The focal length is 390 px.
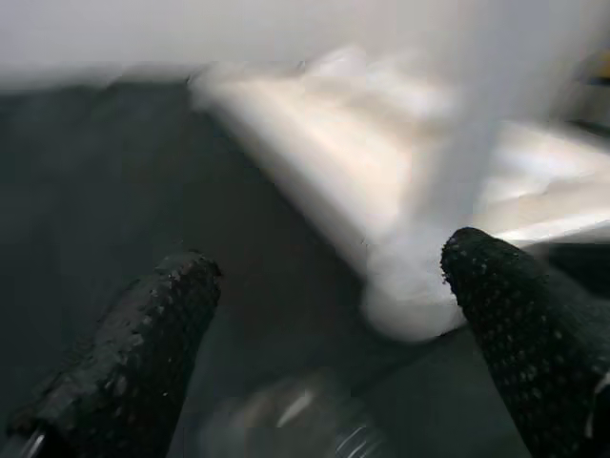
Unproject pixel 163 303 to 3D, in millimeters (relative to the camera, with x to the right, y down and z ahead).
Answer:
(-26, 14, 71)

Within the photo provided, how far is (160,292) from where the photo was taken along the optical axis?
0.07 metres

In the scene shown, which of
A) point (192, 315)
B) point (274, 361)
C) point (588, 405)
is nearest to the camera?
point (588, 405)

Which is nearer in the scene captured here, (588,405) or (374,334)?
(588,405)

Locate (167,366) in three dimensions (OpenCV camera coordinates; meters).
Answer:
(-0.025, 0.024, 0.068)

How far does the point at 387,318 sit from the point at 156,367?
0.19 meters

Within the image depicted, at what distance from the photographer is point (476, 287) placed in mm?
85

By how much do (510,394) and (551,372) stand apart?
0.042 feet

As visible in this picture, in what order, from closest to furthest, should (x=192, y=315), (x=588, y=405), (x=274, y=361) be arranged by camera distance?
1. (x=588, y=405)
2. (x=192, y=315)
3. (x=274, y=361)

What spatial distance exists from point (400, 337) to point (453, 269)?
0.494ft

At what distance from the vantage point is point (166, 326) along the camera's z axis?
0.07 meters

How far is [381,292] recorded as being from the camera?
24.0 cm

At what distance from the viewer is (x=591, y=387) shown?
0.180 feet

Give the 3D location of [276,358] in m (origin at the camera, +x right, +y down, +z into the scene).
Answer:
(-0.017, 0.072, 0.214)

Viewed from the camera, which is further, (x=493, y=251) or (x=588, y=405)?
(x=493, y=251)

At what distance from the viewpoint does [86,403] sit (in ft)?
0.17

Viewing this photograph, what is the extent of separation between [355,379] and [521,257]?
0.493ft

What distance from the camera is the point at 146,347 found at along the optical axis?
63 millimetres

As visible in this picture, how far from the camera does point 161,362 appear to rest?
0.216 feet

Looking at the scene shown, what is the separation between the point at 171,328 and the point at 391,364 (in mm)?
175

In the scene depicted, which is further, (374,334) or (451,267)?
(374,334)

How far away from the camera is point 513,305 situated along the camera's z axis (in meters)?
0.07
